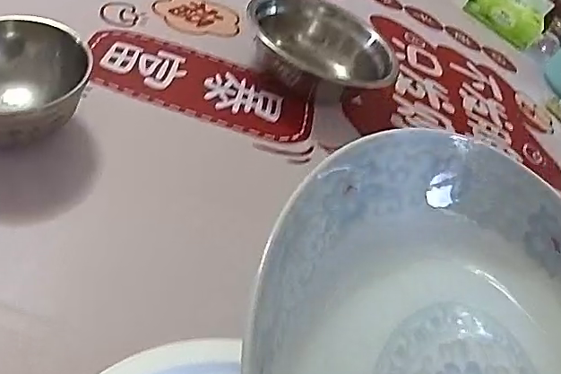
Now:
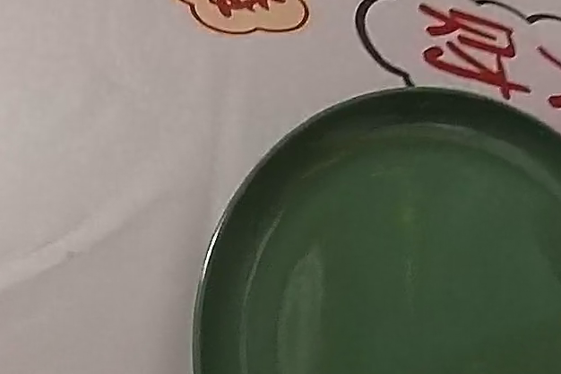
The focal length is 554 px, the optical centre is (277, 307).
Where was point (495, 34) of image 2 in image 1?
hidden
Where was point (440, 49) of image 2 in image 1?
hidden
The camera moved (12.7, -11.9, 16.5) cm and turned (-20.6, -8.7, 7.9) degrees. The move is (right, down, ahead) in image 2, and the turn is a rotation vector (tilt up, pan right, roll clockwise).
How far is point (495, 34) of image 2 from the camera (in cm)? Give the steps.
Match in image 1: hidden, so can't triangulate
Estimated depth ≈ 21.0 cm
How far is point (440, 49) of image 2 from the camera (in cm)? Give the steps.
Match in image 1: hidden, so can't triangulate
Estimated depth ≈ 20.1 cm
